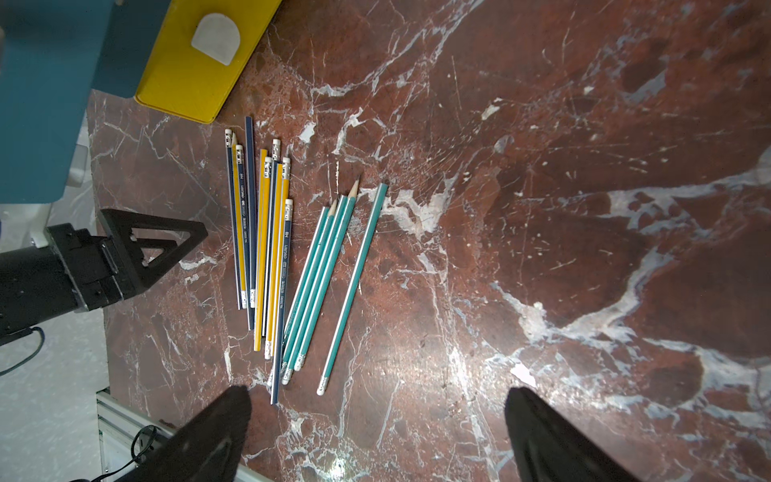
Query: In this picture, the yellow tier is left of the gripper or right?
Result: Left
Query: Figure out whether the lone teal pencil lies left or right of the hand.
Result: Left
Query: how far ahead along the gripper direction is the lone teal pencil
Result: About 0.127 m
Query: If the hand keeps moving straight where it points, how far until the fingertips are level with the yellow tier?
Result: About 0.236 m
